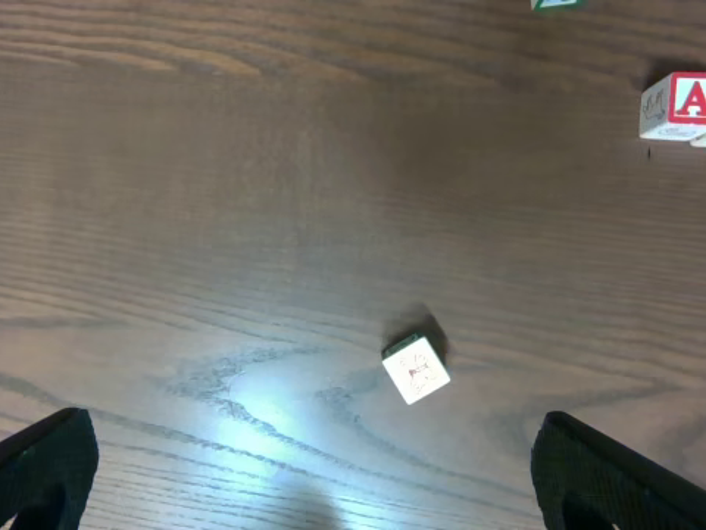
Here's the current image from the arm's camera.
[INFO] the block @ (683,102) offset from the gripper tips along pointing direction: 0.21 m
[INFO] the block @ (683,102) left-right offset from the jaws: 0.21 m to the right
[INFO] Up/down (gripper camera) from the gripper axis to the block @ (683,102): Up
